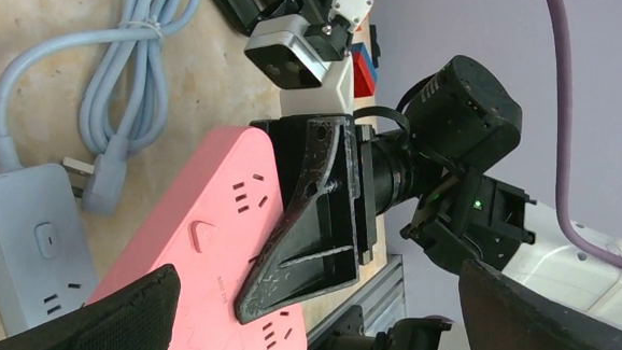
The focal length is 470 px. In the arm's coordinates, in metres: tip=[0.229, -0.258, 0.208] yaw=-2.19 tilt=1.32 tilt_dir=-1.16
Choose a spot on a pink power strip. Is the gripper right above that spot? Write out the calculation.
Pink power strip: pixel (205, 229)
Spot straight below the gripper: (14, 268)
Offset right in the picture ≈ 0.039 m
Offset up in the picture ≈ 0.018 m
Picture right, in the arm's axes = (cos(yaw), sin(yaw)) = (cos(-2.19), sin(-2.19)) = (-0.580, -0.814)
Picture up, in the arm's axes = (-sin(yaw), cos(yaw)) = (0.814, -0.580)
Move = offset right × picture right + offset up × picture up = 0.039 × (-0.580, -0.814) + 0.018 × (0.814, -0.580) = (-0.008, -0.042) m
Goal = tip + move = (0.229, -0.258) + (-0.008, -0.042) = (0.221, -0.300) m
Distance to move = √((-0.008)² + (-0.042)²) = 0.043 m
Lined up (within 0.02 m)? 0.043 ≥ 0.02, so no
